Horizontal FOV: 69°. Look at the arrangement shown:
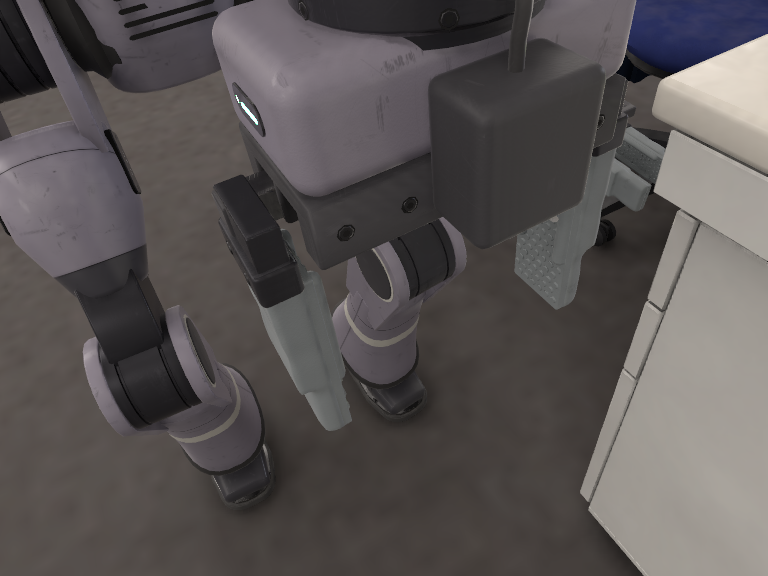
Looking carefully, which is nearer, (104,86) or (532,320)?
(532,320)

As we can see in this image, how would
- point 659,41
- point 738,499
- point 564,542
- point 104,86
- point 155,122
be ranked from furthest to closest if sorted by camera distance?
point 104,86 → point 155,122 → point 659,41 → point 564,542 → point 738,499

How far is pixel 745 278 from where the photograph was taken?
1.351 feet

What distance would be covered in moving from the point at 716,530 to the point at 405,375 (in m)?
0.506

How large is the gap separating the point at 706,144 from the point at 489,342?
77.2 centimetres

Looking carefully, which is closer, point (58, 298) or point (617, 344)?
point (617, 344)

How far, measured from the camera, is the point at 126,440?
1026 mm

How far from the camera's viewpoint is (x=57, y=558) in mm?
889

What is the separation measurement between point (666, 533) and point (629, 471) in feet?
0.258

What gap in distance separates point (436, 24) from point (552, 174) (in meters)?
0.041

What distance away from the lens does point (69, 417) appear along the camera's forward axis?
3.528 feet

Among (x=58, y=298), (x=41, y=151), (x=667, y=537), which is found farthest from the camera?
(x=58, y=298)

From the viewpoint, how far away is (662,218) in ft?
4.222

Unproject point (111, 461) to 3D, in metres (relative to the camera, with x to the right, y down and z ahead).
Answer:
(-0.487, 0.310, 1.000)

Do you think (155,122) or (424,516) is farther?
(155,122)

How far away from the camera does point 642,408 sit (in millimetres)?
592

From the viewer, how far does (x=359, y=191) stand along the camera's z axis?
5.02 inches

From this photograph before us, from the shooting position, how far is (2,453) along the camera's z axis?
3.396 feet

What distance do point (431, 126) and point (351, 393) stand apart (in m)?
0.955

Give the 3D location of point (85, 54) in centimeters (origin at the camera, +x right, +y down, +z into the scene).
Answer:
(-27.1, -21.2, 50.7)

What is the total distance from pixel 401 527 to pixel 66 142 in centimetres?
69.6

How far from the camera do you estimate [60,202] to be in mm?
484

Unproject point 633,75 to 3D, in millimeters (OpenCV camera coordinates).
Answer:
(653, -556, 1463)
